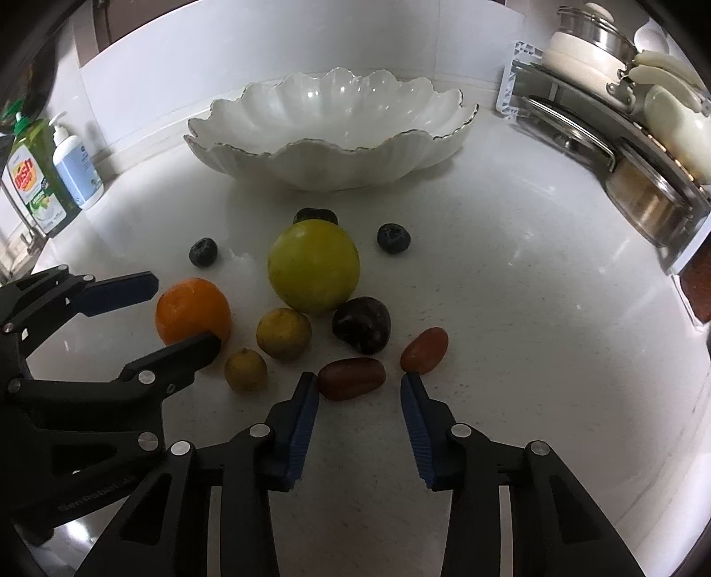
Question: Would you say the yellow-green fruit near <314, 263> is closer to the viewer than the scalloped white bowl near <337, 131>, or farther from the viewer?
Answer: Closer.

Question: With respect to the yellow-green fruit near <314, 263>, does the scalloped white bowl near <337, 131> appear down or up in the frame?
Answer: Up.

Question: Robot gripper fingers open to 3 centimetres: is the yellow-green fruit near <314, 263> narrow enough to fit between them? Answer yes or no.
Answer: No.

